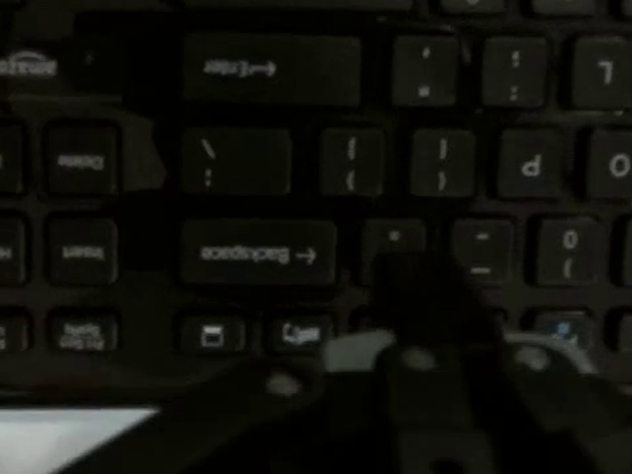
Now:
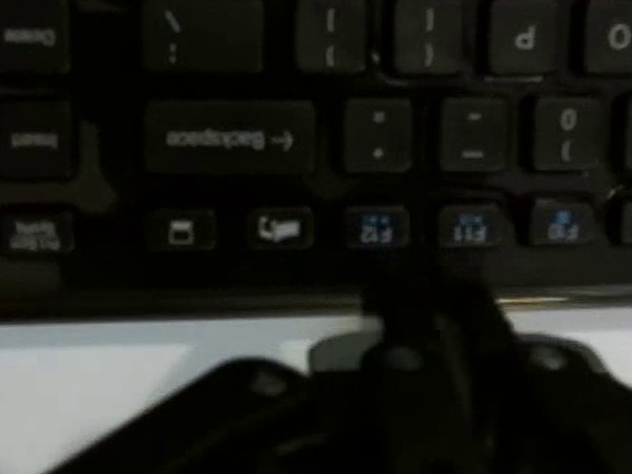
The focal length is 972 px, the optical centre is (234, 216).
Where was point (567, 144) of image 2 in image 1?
[569, 262]
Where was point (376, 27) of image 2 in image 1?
[394, 155]
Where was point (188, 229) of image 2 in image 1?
[219, 333]
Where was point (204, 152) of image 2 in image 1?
[235, 265]
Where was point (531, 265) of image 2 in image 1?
hidden
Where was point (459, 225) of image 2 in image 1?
hidden
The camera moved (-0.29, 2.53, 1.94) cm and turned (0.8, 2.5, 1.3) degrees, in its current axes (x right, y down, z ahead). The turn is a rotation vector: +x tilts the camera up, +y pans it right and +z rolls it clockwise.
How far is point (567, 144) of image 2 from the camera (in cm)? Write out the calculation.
In image 1: (569, 262)
Lens distortion: small
With the camera's turn undone = (569, 262) rotated by (-0.8, -2.5, -1.3) degrees = (524, 268)
Parallax in y = 268 − 144 = 124 px
Pixels from centre = 268 − 216 = 52 px
Depth = (focal length × move down − pixels from centre × move ahead) / parallax = (972 × 2.53 − 52 × 1.94) / 124 = (2459.16 − 100.88) / 124 = 2358.28 / 124 = 19.0 cm
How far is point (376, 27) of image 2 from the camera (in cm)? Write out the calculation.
In image 1: (394, 155)
Lens distortion: small
With the camera's turn undone = (394, 155) rotated by (-0.8, -2.5, -1.3) degrees = (349, 166)
Parallax in y = 166 − 27 = 139 px
Pixels from centre = 166 − 216 = -50 px
Depth = (focal length × move down − pixels from centre × move ahead) / parallax = (972 × 2.53 − (-50) × 1.94) / 139 = (2459.16 − (-97)) / 139 = 2556.16 / 139 = 18.4 cm
